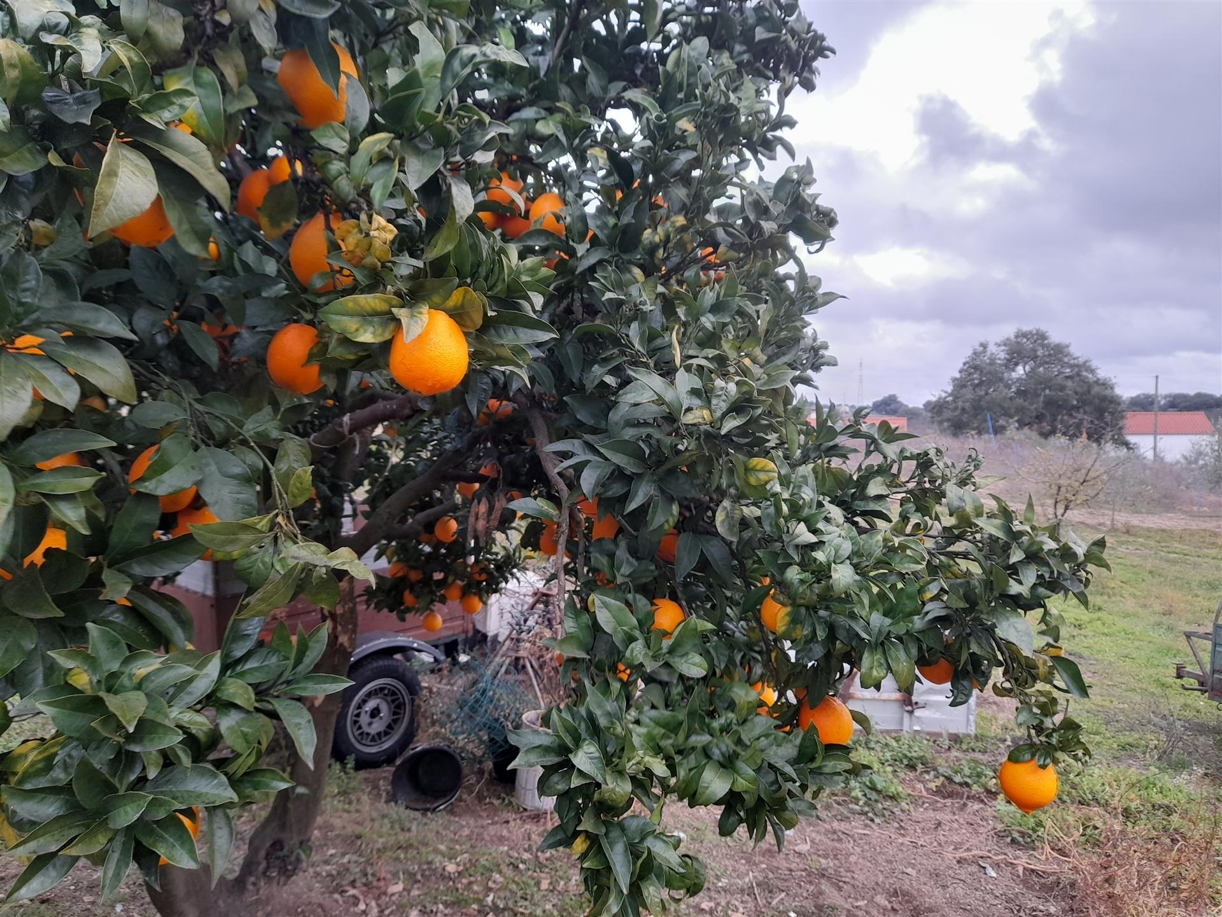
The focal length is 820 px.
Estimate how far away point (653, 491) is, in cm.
133.0
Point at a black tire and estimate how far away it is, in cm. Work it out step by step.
Location: (377, 712)
Edge pixels: (358, 767), (395, 658)
Size in the image = sqrt((395 - 358)^2 + (767 - 658)^2) = 115 px
Actual size: about 49.6 cm
Depth = focal length * actual size / size in the image = 820 * 49.6 / 115 = 353.7 cm
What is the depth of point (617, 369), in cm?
148.0
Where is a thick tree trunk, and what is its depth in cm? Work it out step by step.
Location: (307, 778)
Edge pixels: (256, 888), (353, 584)
Size in the image = sqrt((353 - 256)^2 + (888 - 584)^2) = 319 px
Actual size: about 89.6 cm
Depth = focal length * actual size / size in the image = 820 * 89.6 / 319 = 230.3 cm
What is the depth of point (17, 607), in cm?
112.4
